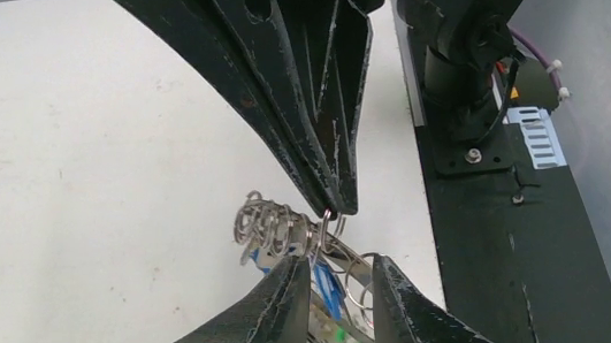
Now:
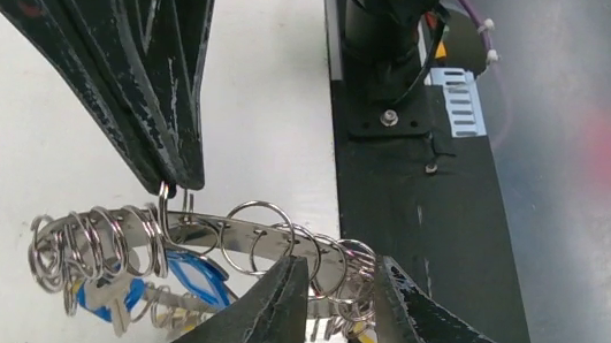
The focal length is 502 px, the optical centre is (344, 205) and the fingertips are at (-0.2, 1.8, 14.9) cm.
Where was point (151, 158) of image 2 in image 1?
[320, 194]
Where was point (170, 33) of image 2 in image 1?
[336, 103]
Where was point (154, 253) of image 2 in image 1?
[307, 254]
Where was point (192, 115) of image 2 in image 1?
[349, 159]
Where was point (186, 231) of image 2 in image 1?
[331, 249]
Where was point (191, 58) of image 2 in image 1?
[350, 117]
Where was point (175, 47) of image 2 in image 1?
[338, 112]
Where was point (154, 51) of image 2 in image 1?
[323, 118]
